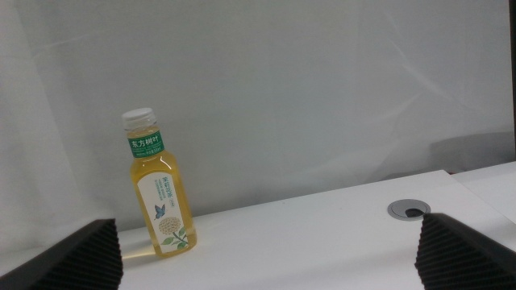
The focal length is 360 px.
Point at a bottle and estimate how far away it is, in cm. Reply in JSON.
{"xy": [155, 171], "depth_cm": 48.4}
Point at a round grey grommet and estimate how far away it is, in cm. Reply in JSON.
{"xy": [405, 209], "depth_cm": 53.3}
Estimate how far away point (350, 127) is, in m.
0.62
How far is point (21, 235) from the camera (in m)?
0.63
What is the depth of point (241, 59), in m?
0.56
